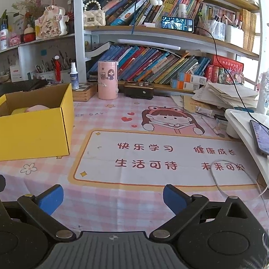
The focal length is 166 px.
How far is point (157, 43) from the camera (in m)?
0.653
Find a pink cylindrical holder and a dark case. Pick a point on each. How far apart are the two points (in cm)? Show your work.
Pink cylindrical holder: pixel (108, 80), depth: about 62.5 cm
Dark case: pixel (139, 89), depth: about 66.9 cm
Offset across the image: about 13.2 cm
Depth offset = 66.9 - 62.5 = 4.4 cm
Distance = sqrt(offset across the image^2 + depth offset^2) = sqrt(13.2^2 + 4.4^2) = 13.9 cm
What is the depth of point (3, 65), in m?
1.015
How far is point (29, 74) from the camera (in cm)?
88.2
